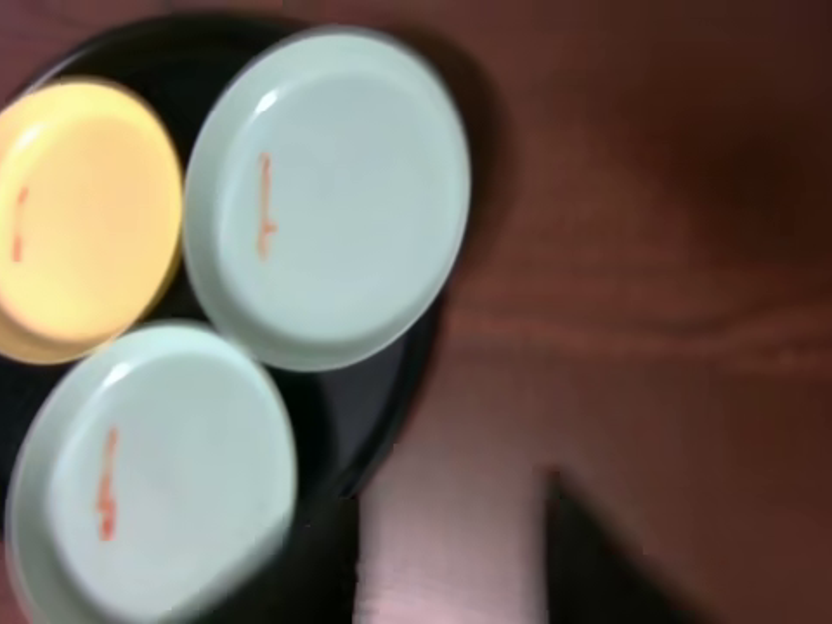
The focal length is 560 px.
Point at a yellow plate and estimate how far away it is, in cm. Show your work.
Pixel: (61, 222)
Edge pixels: (61, 84), (61, 361)
Size in the image = 361 - 84 = 277 px
True size: about 18.4 cm
Distance from the camera = focal length * true size / size in the image = 560 * 18.4 / 277 = 37.2 cm
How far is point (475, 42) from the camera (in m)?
0.339
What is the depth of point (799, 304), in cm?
28.3
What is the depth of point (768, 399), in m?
0.282
